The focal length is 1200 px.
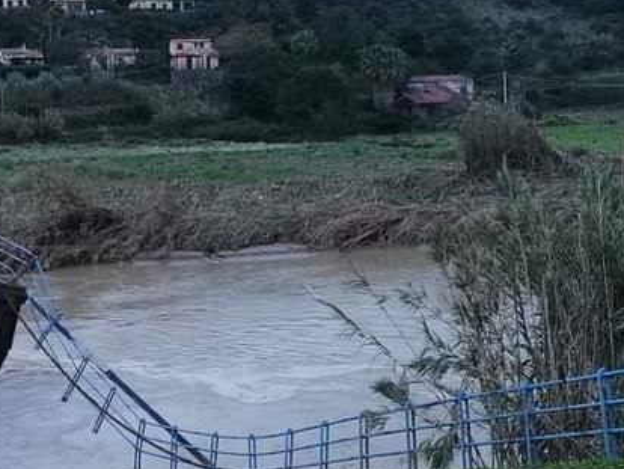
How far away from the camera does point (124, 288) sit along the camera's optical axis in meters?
38.6

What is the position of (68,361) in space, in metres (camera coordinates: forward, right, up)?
(27.18, -5.61, -2.92)

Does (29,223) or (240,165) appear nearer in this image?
(29,223)

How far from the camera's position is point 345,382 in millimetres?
24352

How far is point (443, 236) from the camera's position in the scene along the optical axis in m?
15.2

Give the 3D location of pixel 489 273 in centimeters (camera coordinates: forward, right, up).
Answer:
(1393, 202, -45)

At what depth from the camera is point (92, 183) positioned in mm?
51098

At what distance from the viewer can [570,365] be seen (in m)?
13.0

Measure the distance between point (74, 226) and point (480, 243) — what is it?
109 feet

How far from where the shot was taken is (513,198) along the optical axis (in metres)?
14.5

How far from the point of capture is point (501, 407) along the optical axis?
1347 centimetres

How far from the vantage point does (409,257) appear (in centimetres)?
4431

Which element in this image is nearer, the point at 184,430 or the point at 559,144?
the point at 184,430

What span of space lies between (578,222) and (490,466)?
9.39ft

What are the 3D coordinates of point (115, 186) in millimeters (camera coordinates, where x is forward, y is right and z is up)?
(50583, -8392, 2054)

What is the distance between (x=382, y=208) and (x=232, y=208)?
6.06 metres

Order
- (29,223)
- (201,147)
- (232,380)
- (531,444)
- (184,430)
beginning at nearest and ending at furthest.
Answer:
1. (531,444)
2. (184,430)
3. (232,380)
4. (29,223)
5. (201,147)

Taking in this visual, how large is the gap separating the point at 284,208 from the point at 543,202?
34805 mm

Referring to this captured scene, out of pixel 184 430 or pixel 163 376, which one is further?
pixel 163 376

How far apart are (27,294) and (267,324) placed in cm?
1044

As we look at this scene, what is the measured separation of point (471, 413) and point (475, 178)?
38.8 m

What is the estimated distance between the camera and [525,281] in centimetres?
1358

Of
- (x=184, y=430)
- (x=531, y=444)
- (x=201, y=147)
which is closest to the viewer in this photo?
(x=531, y=444)
